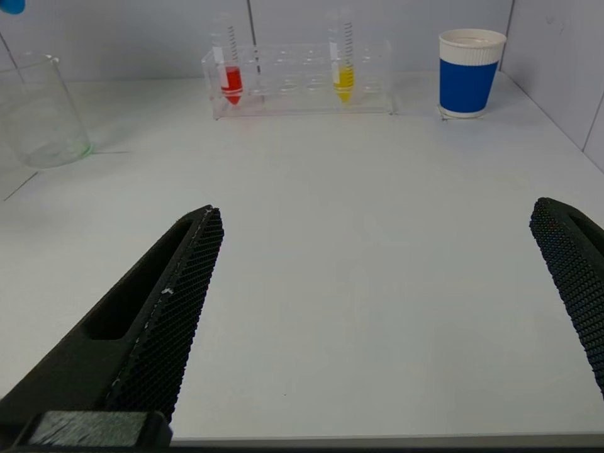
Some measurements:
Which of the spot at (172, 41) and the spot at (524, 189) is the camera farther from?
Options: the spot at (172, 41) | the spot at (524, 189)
the spot at (172, 41)
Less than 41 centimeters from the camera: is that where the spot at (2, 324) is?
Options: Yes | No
Yes
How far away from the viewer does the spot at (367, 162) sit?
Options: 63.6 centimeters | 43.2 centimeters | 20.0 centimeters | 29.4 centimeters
43.2 centimeters
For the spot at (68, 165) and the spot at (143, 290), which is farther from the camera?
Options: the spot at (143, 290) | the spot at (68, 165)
the spot at (68, 165)
